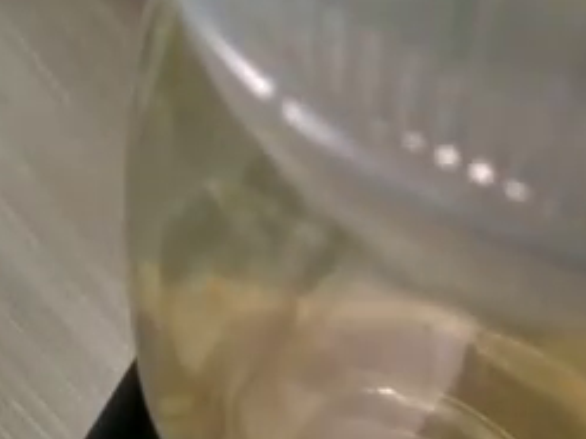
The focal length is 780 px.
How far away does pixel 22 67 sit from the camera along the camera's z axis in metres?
0.467

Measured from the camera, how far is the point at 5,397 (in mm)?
402

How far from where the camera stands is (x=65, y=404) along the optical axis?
16.17 inches

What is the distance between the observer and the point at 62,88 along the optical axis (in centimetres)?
47.0

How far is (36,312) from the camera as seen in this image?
0.423 metres

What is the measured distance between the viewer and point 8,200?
0.439 metres

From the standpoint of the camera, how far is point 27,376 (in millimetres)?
409
